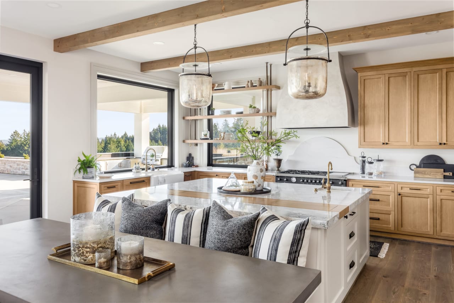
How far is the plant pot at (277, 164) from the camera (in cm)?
567.2
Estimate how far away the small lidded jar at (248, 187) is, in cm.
302.9
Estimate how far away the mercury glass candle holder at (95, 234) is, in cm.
135.0
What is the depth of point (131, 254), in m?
1.298
